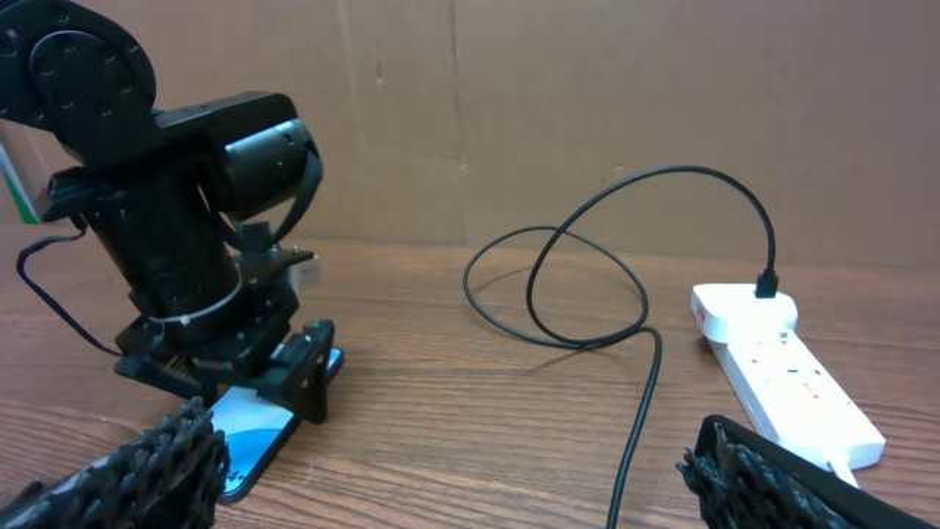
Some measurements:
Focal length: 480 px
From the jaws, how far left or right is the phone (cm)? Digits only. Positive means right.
-15.5
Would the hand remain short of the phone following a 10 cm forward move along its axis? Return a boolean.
True
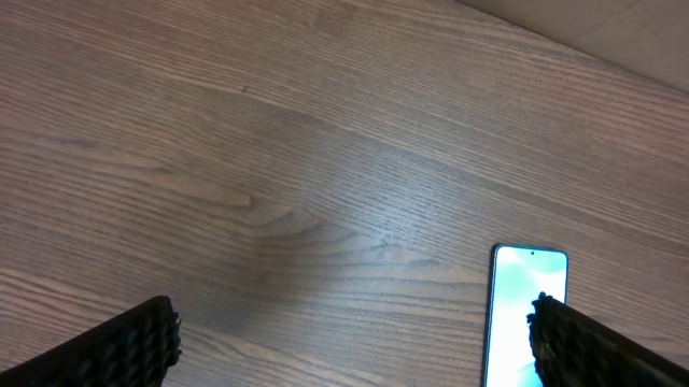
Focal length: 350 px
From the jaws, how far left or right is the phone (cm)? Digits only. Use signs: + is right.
17.7
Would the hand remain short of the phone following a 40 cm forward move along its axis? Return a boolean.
False
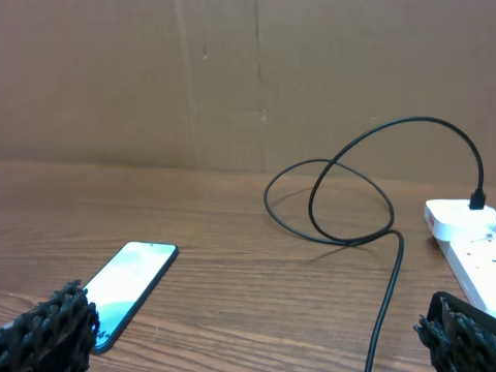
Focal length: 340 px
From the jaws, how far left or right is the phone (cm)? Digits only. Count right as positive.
-16.0
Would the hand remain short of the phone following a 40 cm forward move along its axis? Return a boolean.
False
